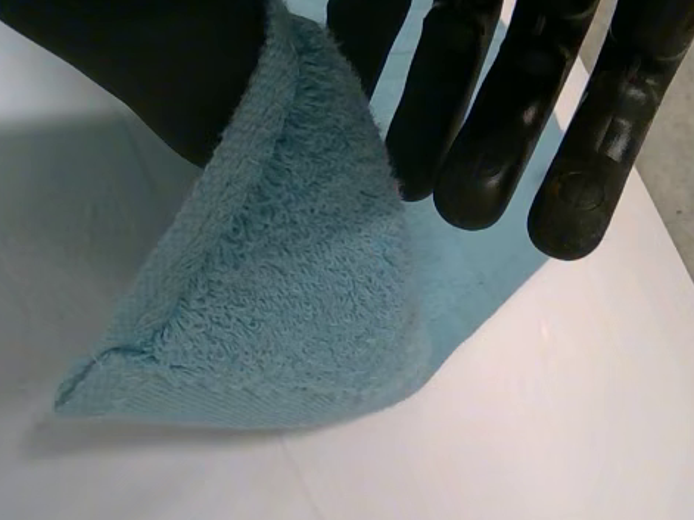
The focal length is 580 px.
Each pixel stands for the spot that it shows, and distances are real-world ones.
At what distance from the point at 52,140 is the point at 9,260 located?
3.6 centimetres

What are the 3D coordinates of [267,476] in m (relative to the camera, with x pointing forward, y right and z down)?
(0.174, -0.023, 0.064)

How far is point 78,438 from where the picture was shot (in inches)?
5.75

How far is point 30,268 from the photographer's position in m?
0.151

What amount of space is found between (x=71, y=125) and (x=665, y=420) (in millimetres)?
396

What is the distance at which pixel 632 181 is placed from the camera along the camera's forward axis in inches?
22.07

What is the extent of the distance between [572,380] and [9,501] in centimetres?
26.7

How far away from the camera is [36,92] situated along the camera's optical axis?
16.4cm

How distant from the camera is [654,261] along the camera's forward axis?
513 millimetres

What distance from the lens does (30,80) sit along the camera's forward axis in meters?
0.164

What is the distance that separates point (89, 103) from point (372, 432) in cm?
13.9

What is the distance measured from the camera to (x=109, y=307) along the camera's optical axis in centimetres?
16.1

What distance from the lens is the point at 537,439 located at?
0.885 feet

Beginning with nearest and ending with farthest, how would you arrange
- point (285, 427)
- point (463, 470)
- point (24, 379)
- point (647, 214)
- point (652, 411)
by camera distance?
1. point (24, 379)
2. point (285, 427)
3. point (463, 470)
4. point (652, 411)
5. point (647, 214)

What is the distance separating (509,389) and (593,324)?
12.2cm

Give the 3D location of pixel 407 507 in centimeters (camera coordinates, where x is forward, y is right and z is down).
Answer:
(20.4, 2.1, 8.7)

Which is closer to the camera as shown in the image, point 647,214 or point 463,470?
point 463,470

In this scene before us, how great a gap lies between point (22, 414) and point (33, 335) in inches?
0.74

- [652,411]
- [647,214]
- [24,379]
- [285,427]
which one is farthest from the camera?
[647,214]

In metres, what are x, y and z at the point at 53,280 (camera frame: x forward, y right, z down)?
(0.153, -0.075, 0.005)

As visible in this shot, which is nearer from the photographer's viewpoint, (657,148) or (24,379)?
(24,379)

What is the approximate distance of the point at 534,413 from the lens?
277mm
